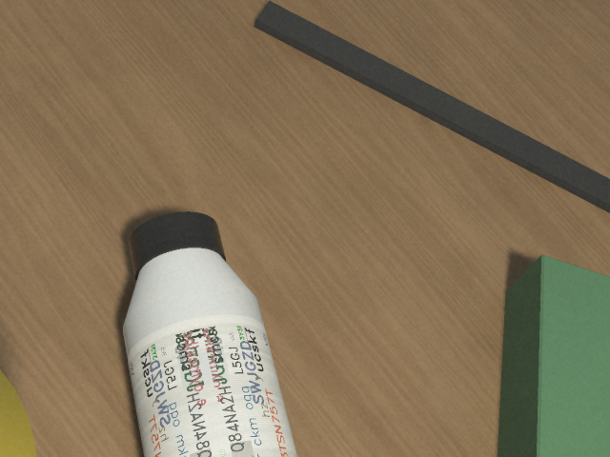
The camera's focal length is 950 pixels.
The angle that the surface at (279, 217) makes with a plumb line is 90°.
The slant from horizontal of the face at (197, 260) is 24°.
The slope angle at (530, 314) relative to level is 90°.
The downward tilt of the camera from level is 53°.
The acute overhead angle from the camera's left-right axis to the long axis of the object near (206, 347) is 75°.
